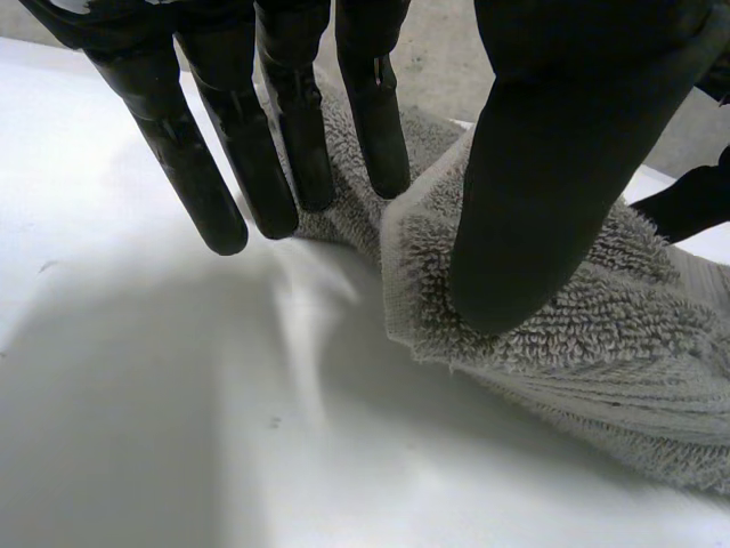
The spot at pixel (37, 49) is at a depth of 50 cm.
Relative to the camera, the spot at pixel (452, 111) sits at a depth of 74 cm.
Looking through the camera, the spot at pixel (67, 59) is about 48 cm away.
